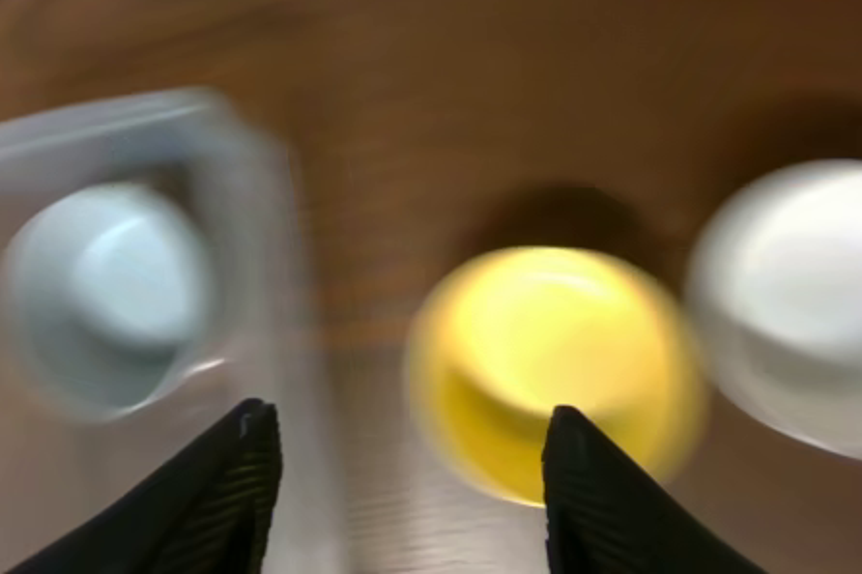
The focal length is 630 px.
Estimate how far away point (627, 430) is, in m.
0.313
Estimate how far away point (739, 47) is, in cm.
30.7
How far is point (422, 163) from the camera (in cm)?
34.2
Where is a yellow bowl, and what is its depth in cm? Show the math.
Location: (549, 325)
Edge pixels: (408, 400), (689, 343)
Size in the image = sqrt((689 - 408)^2 + (400 - 343)^2) = 287 px
Physical size ≈ 14.8 cm
Depth = focal length * physical size / size in the image = 630 * 14.8 / 287 = 32.5 cm
